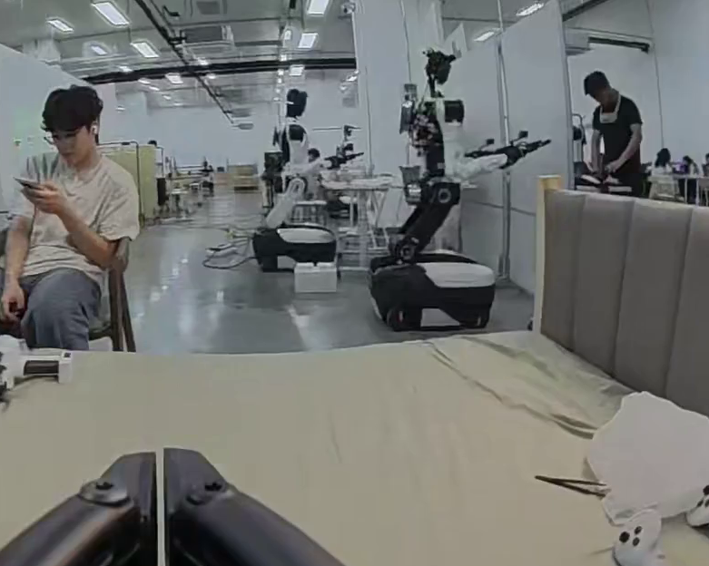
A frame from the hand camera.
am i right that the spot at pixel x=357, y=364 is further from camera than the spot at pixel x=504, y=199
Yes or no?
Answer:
no
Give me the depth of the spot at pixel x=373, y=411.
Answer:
0.93 m
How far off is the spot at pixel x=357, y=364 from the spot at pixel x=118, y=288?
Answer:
0.88 m
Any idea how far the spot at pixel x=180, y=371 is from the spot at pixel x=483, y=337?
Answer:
0.73 m
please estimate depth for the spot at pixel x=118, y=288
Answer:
1.56 m
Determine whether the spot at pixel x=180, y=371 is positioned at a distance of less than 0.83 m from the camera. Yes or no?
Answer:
no
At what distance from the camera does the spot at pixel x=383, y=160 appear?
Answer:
6.17 m
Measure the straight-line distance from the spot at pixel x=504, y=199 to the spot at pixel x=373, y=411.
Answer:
3.14 m
